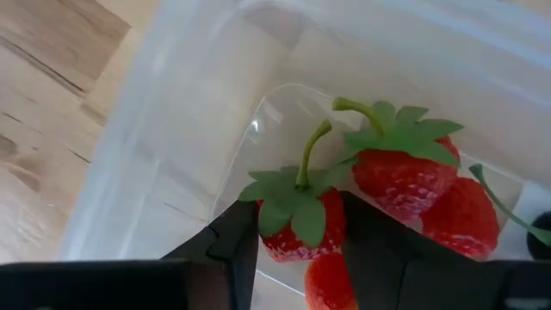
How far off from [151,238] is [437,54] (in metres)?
0.145

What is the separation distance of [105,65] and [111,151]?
0.038m

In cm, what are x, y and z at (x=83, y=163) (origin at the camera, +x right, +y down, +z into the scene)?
(-8.9, 0.2, 12.7)

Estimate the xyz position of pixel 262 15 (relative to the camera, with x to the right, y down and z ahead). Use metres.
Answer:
(-0.006, -0.059, 0.115)

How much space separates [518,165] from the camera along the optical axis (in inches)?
4.30

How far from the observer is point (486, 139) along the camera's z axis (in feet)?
0.360

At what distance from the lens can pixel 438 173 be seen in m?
0.088

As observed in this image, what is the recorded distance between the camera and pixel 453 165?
92 mm

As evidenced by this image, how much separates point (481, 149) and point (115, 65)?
158 mm

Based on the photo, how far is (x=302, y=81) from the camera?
4.53 inches

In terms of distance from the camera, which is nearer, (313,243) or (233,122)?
(313,243)

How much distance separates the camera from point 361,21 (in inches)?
4.38

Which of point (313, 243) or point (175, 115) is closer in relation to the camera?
point (313, 243)

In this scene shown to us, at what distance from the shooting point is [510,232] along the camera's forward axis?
0.361 feet

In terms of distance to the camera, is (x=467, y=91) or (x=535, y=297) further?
(x=467, y=91)

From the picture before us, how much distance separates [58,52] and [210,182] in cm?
9.1

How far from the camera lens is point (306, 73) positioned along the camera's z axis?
4.52 inches
